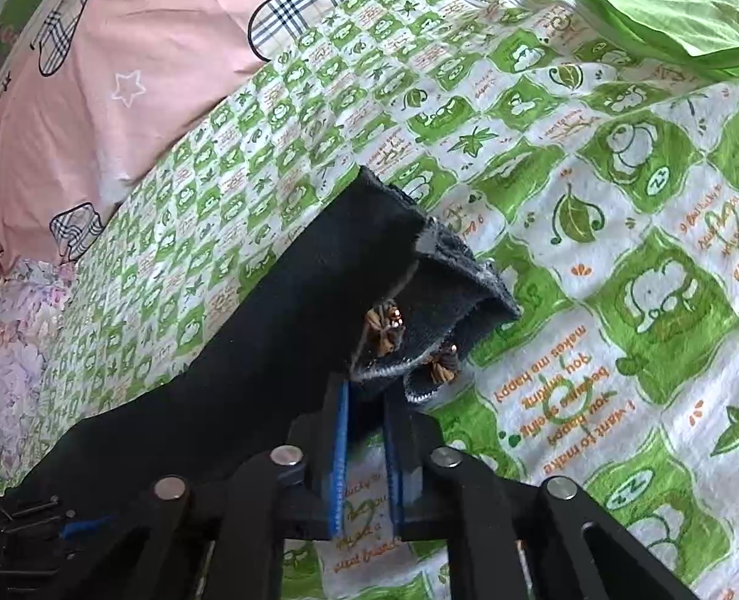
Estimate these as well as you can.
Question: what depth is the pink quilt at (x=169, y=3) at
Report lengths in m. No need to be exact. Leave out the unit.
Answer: 0.36

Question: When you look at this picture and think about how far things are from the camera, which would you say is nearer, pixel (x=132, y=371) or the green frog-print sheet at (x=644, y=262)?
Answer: green frog-print sheet at (x=644, y=262)

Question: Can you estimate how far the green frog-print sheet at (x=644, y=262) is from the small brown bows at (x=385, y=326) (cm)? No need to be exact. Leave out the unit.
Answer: 9

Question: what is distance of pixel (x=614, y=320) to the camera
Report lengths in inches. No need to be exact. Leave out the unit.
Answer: 4

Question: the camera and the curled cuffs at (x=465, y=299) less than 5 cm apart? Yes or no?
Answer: no

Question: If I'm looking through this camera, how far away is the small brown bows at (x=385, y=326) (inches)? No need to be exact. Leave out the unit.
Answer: 4

